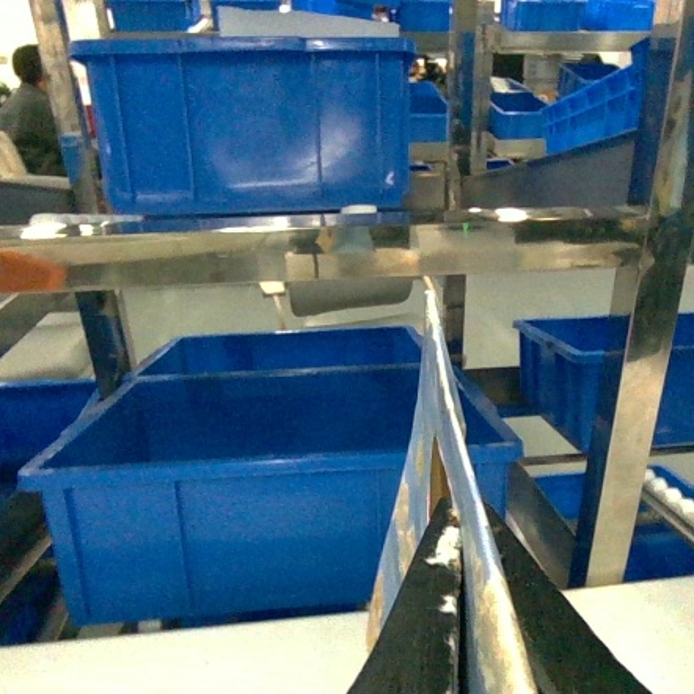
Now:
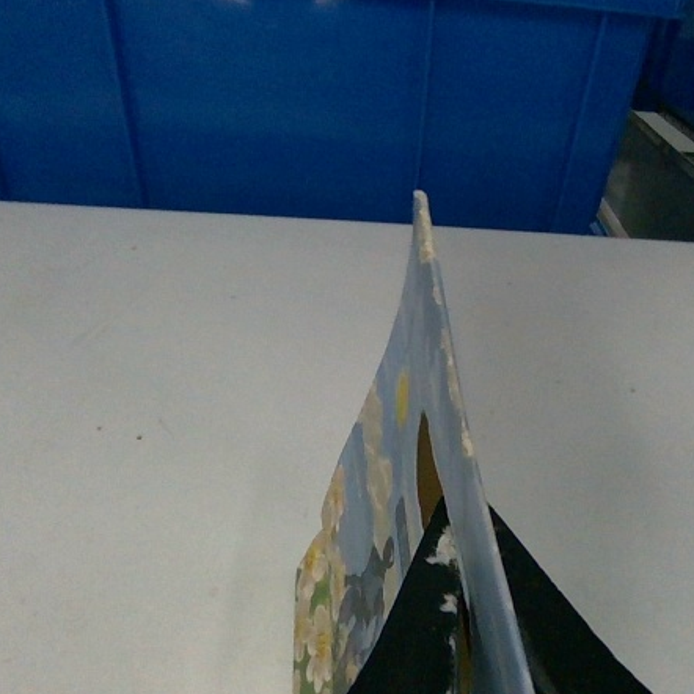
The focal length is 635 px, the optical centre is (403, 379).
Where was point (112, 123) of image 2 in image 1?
[170, 548]
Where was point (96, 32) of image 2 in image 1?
[166, 499]
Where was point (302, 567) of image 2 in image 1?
out of view
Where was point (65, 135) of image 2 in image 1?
[135, 559]
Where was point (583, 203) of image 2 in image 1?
hidden
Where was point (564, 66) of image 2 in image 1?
hidden
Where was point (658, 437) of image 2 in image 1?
out of view
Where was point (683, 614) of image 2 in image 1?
out of view
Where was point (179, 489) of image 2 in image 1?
out of view
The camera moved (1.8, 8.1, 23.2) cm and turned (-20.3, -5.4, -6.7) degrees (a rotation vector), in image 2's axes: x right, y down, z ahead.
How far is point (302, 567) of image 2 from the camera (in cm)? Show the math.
In image 1: out of view, so can't triangulate
Estimated depth ≈ 22.4 cm
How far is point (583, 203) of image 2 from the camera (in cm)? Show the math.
In image 1: hidden, so can't triangulate
Estimated depth ≈ 43.6 cm
